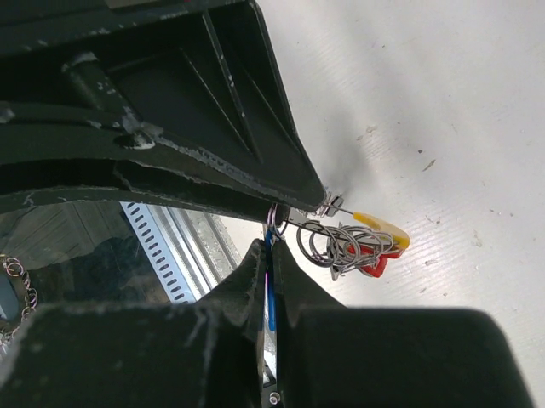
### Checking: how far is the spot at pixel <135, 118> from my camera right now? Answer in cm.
~7.8cm

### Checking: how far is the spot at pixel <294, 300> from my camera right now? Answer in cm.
~8.0cm

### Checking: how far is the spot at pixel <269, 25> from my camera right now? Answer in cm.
~36.3cm

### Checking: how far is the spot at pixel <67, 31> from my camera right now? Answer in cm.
~6.7cm

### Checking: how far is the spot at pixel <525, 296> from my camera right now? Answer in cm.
~31.0cm

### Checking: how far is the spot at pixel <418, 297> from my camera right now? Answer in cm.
~34.1cm

